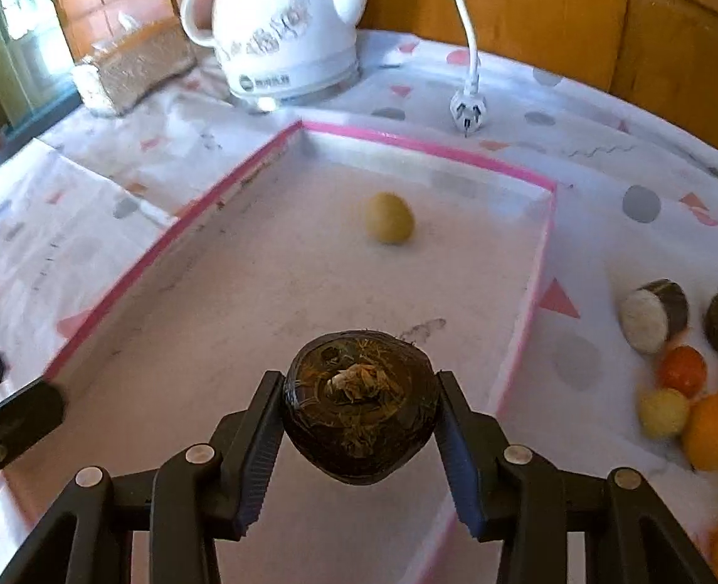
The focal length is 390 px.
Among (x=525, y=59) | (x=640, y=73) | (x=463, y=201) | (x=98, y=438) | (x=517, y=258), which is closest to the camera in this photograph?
(x=98, y=438)

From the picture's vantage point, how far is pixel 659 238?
0.212 metres

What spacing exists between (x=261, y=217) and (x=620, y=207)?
9.91 inches

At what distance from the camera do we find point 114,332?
0.182 metres

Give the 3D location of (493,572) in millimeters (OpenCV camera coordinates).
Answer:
(53, 111, 115)

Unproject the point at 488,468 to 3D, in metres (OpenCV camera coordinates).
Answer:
(0.028, 0.038, 0.074)

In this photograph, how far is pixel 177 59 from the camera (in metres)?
0.463

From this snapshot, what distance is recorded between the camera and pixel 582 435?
0.147 meters

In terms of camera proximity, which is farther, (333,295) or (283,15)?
(283,15)

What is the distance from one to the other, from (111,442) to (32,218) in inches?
12.20

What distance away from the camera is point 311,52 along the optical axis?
12.31 inches

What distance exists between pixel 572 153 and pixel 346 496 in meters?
0.299

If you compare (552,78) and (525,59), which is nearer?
(552,78)

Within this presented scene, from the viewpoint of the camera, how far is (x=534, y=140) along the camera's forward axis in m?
0.286

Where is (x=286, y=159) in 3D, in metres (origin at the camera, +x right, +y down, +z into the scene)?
(-0.052, -0.095, 0.265)

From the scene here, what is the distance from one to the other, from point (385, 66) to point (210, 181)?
0.834ft

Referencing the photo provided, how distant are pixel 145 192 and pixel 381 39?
0.317 meters

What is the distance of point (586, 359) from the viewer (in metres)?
0.170

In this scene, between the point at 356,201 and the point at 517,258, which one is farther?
the point at 356,201

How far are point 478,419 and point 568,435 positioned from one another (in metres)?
0.091

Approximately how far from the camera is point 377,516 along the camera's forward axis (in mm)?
132

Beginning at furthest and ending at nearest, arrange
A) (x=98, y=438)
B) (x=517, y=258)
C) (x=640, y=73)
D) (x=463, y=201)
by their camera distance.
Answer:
1. (x=640, y=73)
2. (x=463, y=201)
3. (x=517, y=258)
4. (x=98, y=438)

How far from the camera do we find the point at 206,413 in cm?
16.3
